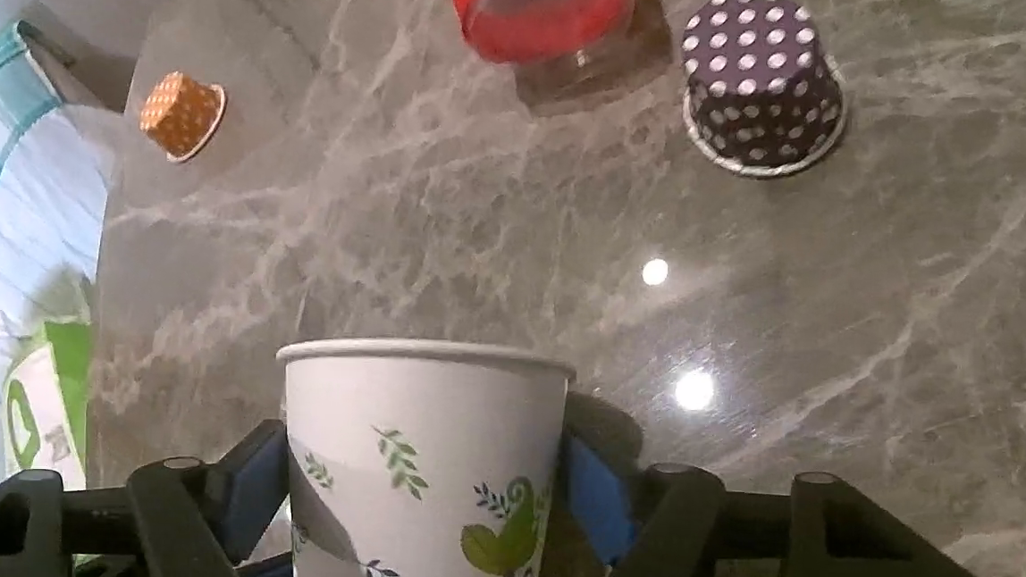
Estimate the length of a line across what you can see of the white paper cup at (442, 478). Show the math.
Actual size ≈ 5.0 cm
Opposite edges: (290, 477), (552, 480)
Apparent size = √((552 − 290)² + (480 − 477)²) = 262 px
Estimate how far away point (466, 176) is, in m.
0.22
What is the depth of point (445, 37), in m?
0.26
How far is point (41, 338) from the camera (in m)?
0.82
